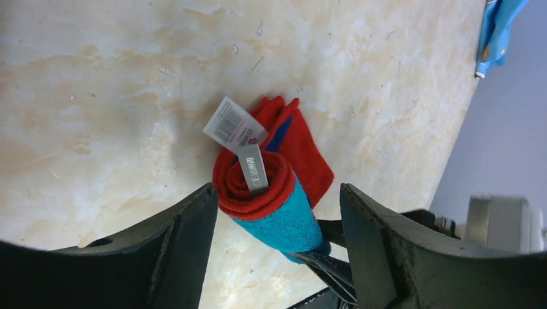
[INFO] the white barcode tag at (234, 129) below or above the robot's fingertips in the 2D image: above
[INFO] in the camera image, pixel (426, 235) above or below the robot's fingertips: below
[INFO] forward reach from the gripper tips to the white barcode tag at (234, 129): 6.6 cm
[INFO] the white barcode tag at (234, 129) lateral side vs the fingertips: left
